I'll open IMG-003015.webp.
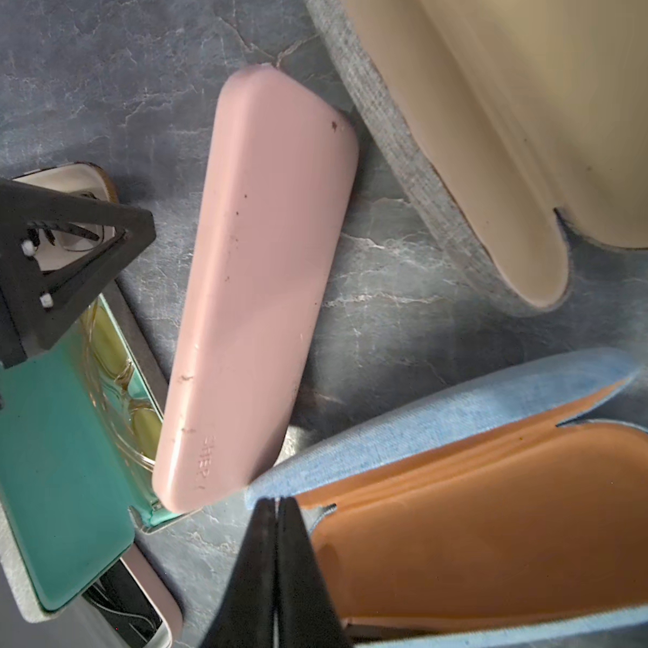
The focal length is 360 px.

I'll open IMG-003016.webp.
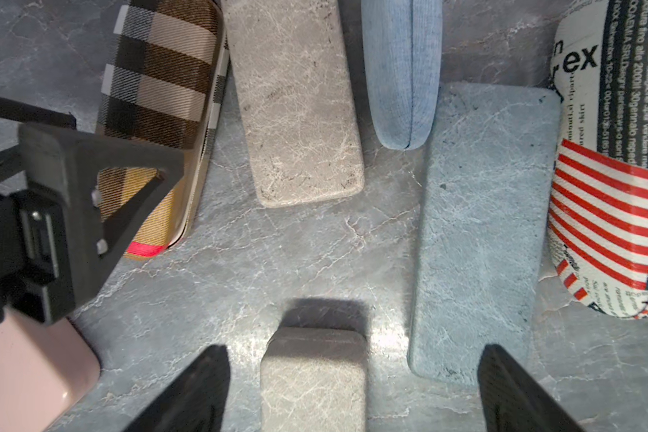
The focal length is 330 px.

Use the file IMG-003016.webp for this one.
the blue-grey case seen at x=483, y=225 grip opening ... 7 centimeters.
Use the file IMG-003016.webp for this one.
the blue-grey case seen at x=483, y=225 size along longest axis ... 16 centimeters.
